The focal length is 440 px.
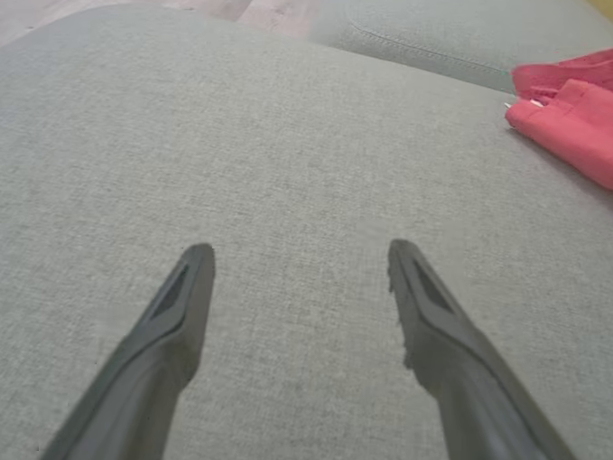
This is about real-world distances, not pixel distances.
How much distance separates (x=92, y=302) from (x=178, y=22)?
0.977 feet

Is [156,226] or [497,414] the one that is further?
[156,226]

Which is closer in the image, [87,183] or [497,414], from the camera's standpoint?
[497,414]

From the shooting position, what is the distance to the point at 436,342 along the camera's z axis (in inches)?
3.03

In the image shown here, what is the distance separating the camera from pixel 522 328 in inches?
7.87

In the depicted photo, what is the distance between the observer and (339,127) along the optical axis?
0.284 metres

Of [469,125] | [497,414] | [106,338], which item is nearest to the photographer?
[497,414]

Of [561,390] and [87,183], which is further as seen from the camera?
[87,183]

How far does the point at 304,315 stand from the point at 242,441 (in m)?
0.054

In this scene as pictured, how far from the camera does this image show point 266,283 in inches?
7.54

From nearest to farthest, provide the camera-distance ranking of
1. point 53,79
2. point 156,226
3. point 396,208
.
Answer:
point 156,226, point 396,208, point 53,79

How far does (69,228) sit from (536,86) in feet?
1.198

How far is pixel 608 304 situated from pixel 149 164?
0.244 meters

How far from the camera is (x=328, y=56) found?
0.381 meters

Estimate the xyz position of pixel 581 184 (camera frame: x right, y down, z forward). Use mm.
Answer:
(182, -30, 290)

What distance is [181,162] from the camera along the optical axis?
234 mm

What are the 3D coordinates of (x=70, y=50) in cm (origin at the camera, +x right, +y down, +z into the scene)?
(-17.1, -13.1, 30.9)

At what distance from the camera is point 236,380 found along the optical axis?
0.163 metres

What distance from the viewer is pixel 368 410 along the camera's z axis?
0.165 metres

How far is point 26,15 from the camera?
1.082 metres

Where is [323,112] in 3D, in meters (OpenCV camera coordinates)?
(0.012, -0.080, 0.297)

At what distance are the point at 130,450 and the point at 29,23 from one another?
4.295 ft

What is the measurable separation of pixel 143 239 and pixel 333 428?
11.3 cm
